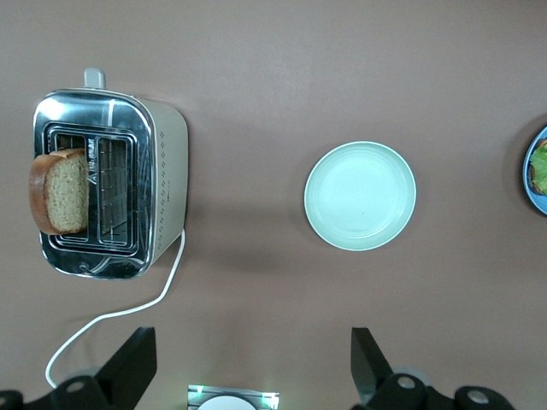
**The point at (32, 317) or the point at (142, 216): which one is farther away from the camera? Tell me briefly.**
Probably the point at (32, 317).

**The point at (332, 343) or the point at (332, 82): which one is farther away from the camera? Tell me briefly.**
Probably the point at (332, 343).

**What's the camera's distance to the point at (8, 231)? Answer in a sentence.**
I'd say 628 mm.

